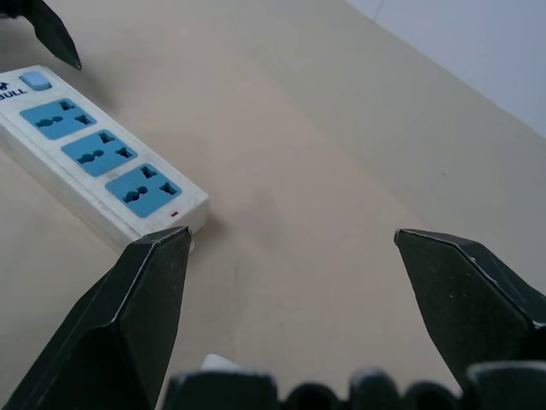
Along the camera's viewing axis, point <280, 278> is 23.1 cm out.
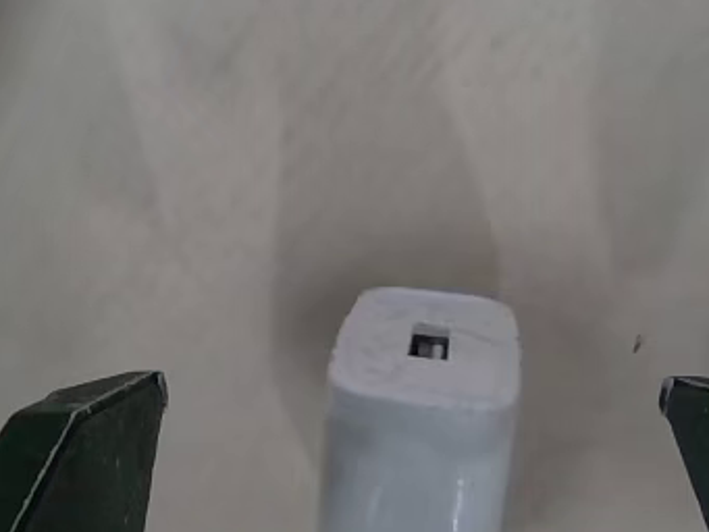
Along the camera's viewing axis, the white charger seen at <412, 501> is 8.8 cm out.
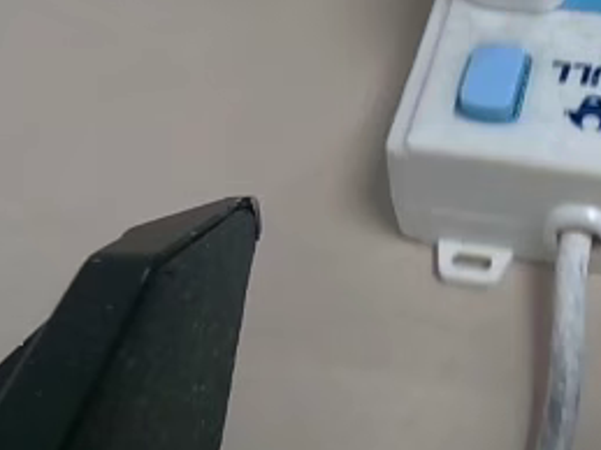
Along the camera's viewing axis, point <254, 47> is 23.0 cm out.
